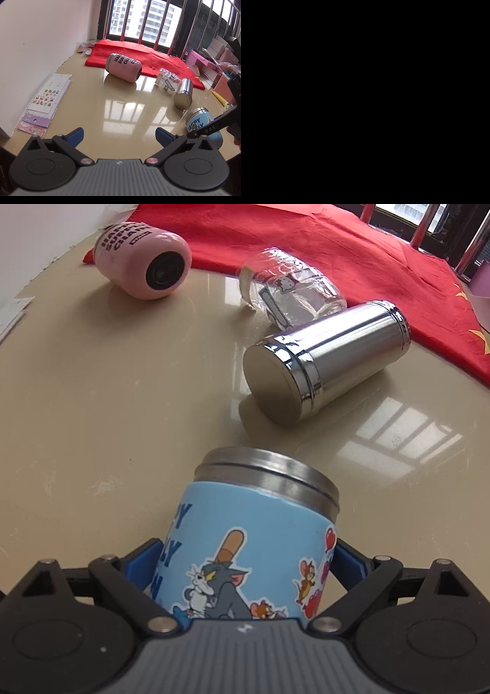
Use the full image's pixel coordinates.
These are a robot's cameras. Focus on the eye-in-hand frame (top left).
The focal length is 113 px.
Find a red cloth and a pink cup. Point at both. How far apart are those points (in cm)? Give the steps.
Red cloth: at (135, 53), depth ≈ 54.8 cm
Pink cup: at (123, 68), depth ≈ 34.7 cm
Difference in the image plane ≈ 16.2 cm
Depth difference = 54.8 - 34.7 = 20.1 cm
Straight-line distance = sqrt(difference in the image plane^2 + depth difference^2) = sqrt(16.2^2 + 20.1^2) = 25.8 cm
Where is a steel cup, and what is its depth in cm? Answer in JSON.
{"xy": [184, 95], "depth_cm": 30.4}
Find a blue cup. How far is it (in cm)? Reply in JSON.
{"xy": [201, 122], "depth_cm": 20.8}
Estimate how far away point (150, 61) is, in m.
0.532
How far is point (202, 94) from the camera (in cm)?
45.2
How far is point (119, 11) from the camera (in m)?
0.653
